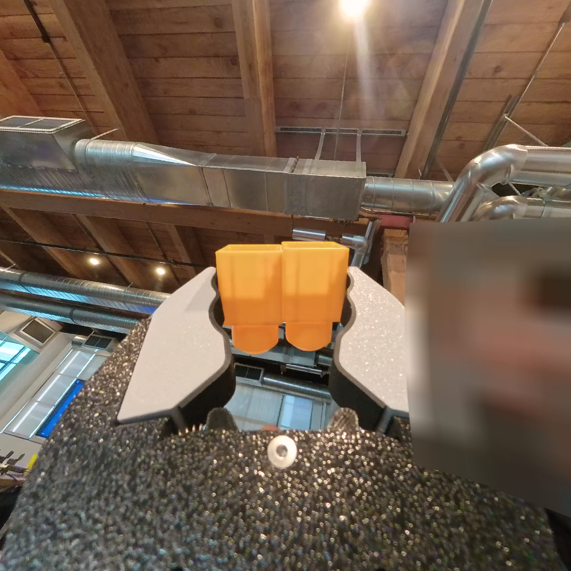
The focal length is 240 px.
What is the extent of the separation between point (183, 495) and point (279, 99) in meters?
2.512

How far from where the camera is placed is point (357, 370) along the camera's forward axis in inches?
2.76

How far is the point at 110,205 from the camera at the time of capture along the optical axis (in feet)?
8.234

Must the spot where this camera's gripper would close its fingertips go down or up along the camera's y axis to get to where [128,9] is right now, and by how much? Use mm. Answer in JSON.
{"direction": "up", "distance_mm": 2053}

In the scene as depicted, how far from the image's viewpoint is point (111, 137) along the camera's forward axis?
210.3 centimetres

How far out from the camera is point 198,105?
84.87 inches

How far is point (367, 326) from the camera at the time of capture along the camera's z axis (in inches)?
3.37

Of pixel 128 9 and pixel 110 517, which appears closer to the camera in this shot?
pixel 110 517

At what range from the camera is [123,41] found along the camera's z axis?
1.933 m

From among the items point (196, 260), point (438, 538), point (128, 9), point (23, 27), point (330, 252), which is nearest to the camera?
point (438, 538)

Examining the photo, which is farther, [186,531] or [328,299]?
[328,299]

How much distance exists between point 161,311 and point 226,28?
253.9 cm

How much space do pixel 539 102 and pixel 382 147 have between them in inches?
40.89

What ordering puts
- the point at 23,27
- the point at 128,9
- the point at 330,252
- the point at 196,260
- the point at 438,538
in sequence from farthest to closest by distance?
the point at 196,260 → the point at 23,27 → the point at 128,9 → the point at 330,252 → the point at 438,538

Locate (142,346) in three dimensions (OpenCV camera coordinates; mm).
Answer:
(-46, 20, 77)

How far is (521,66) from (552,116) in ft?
1.499

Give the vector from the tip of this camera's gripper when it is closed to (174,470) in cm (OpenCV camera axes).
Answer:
(-2.0, 4.5, -9.7)

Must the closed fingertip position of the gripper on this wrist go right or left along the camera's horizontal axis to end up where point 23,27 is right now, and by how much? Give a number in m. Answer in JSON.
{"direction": "left", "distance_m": 2.184}

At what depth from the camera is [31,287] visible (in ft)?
13.877

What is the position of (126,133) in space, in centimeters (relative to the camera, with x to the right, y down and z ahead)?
(-138.4, -132.5, 208.3)

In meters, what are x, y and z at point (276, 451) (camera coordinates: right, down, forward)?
(-0.002, 0.035, 0.051)

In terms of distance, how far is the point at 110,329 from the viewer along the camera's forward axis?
4.627 m

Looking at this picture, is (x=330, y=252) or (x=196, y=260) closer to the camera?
(x=330, y=252)

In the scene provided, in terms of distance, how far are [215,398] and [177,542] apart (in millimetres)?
32

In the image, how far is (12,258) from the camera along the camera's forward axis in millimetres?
4401

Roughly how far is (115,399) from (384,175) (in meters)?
2.628

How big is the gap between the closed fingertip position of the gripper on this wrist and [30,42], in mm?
3595
